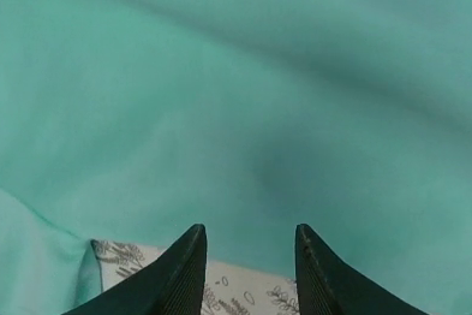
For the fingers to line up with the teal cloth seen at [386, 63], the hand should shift 4.5 centimeters right.
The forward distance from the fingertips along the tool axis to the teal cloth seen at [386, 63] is 4.8 centimeters.
